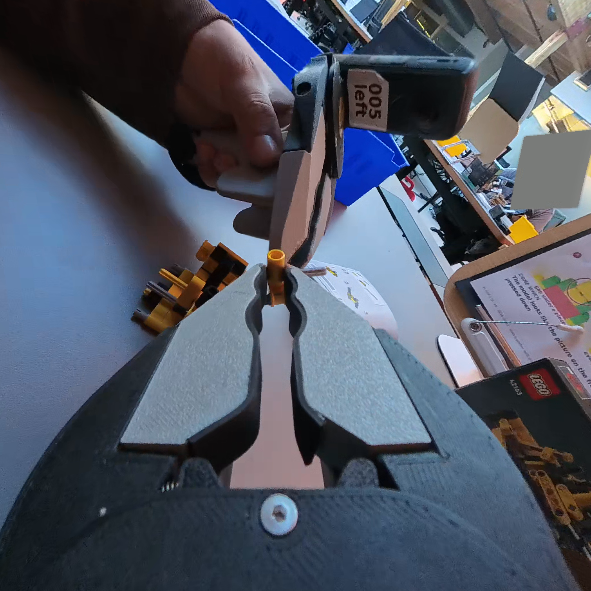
Query: When you look at this picture and think about how far things are from the camera, which would you say is nearer, point (159, 90) or point (253, 200)?
A) point (253, 200)
B) point (159, 90)
Result: A) point (253, 200)
Query: When you look at this picture and think about how far things are from the camera, which would you say is nearer, point (509, 350) or point (460, 259)?
A) point (460, 259)
B) point (509, 350)
Result: B) point (509, 350)
Query: When you look at this picture and think about how far things are from the camera, which would you say is nearer, point (486, 192) or point (416, 232)?
A) point (486, 192)
B) point (416, 232)
Result: B) point (416, 232)
Query: Has point (203, 392) got more than 33 mm of space between it and the camera?
A) Yes
B) No
Result: A) Yes
Query: From point (486, 192), how far is point (509, 350)?
A) 1172 mm
B) 2125 mm
Result: B) 2125 mm
Query: How far is point (460, 259) located from point (203, 392)?
A) 1390 mm
B) 2603 mm
Result: B) 2603 mm
